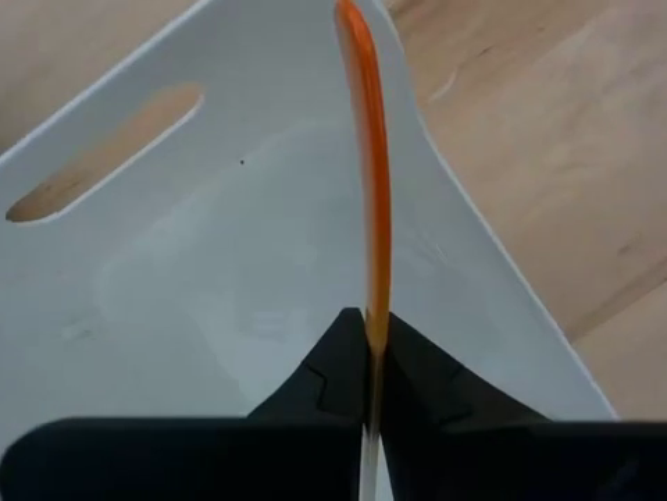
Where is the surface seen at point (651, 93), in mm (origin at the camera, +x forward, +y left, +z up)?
(161, -114, 56)

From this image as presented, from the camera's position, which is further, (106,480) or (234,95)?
(234,95)

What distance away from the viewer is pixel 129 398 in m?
0.173

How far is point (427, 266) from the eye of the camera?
0.166m

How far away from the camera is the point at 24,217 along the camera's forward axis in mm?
171

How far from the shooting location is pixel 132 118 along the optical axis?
0.548ft

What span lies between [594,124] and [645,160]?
2.3 cm

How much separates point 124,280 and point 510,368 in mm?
149

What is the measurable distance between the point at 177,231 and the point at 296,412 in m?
0.126

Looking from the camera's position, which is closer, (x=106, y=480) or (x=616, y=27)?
(x=106, y=480)

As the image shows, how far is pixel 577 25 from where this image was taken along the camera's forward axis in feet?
0.525

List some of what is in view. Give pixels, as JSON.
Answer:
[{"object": "orange-handled fork", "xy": [366, 155]}, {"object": "orange handle", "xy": [368, 313]}]

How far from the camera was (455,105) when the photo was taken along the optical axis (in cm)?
16.3

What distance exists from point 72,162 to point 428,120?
0.439 feet

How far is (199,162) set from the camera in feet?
0.548

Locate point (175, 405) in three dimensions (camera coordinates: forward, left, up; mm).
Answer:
(174, 62, -60)

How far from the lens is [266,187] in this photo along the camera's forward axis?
0.167 m
